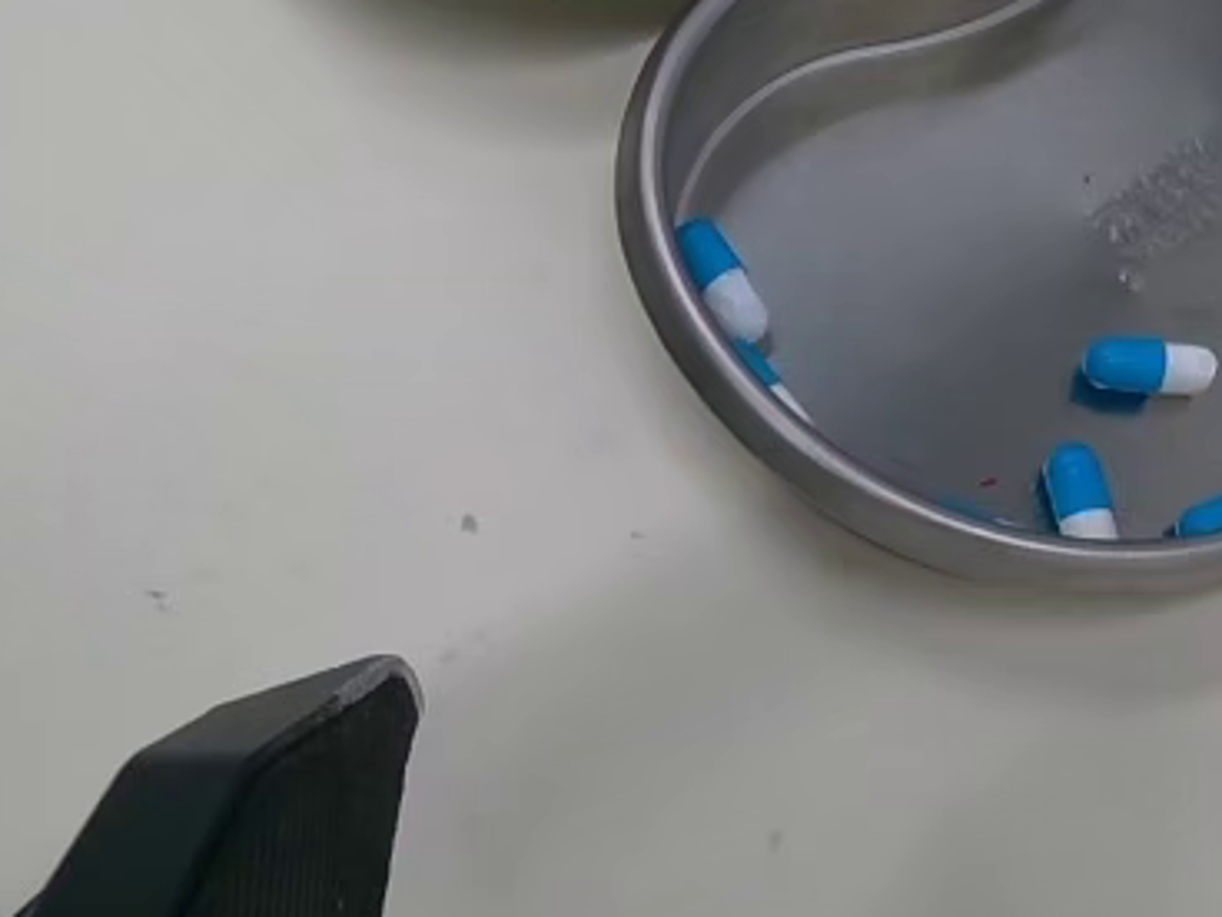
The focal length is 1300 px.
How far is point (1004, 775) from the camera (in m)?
0.169
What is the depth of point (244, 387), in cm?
17.8
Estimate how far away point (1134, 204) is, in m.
0.202
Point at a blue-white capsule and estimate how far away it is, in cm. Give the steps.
Pixel: (722, 284)
Endpoints: (691, 224), (755, 344)
Apparent size = sqrt((755 - 691)^2 + (344 - 224)^2) = 136 px
Physical size ≈ 2.0 cm
Distance = focal length * physical size / apparent size = 1300 * 2.0 / 136 = 19.1 cm
